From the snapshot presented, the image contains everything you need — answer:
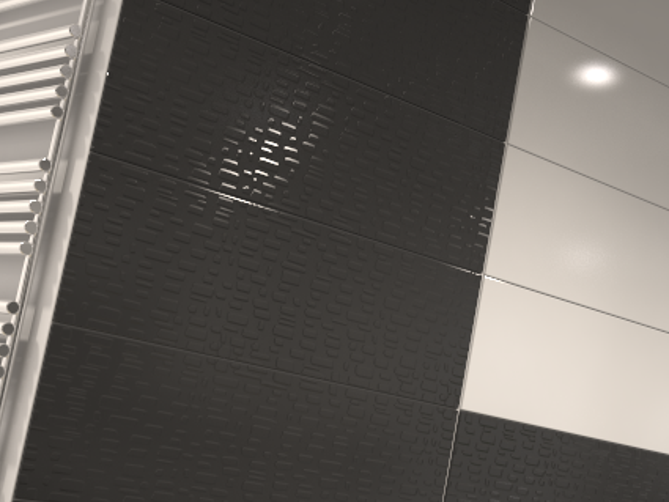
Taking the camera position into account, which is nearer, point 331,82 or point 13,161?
point 13,161

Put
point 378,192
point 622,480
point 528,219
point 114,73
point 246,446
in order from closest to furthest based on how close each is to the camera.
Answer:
point 114,73 < point 246,446 < point 378,192 < point 528,219 < point 622,480

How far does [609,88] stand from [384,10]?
2.14ft

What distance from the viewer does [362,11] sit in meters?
2.65

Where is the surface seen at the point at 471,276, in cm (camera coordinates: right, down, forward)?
(28, 5, 282)

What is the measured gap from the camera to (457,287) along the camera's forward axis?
9.18ft

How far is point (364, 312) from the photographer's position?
2.65 metres

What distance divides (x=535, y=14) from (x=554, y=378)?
2.55ft

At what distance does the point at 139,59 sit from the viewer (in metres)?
2.37

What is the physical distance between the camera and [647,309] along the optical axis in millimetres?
3156

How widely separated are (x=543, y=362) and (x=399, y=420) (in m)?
0.41

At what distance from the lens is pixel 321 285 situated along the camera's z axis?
102 inches

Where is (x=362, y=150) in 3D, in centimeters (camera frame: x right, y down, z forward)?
(5, -19, 265)

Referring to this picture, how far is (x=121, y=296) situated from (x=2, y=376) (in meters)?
0.22

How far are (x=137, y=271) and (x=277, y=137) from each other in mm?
365

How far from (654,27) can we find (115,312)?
150 centimetres

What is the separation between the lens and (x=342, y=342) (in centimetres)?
262

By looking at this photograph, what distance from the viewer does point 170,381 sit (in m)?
2.40

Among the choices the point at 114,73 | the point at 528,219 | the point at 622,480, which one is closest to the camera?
the point at 114,73

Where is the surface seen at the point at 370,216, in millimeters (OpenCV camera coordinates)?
(70, -66, 2662)

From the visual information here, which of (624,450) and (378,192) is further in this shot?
(624,450)

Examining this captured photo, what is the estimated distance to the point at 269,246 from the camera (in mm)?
2522
